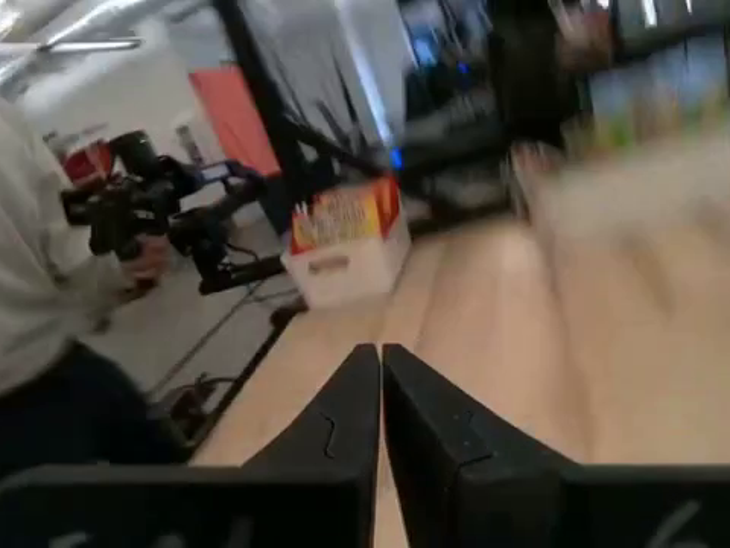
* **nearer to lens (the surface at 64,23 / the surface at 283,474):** The surface at 283,474
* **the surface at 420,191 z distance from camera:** 75.7 centimeters
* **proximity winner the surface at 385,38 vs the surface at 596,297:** The surface at 596,297
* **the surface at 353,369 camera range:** 9.0 centimeters
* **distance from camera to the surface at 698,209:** 51.3 centimeters
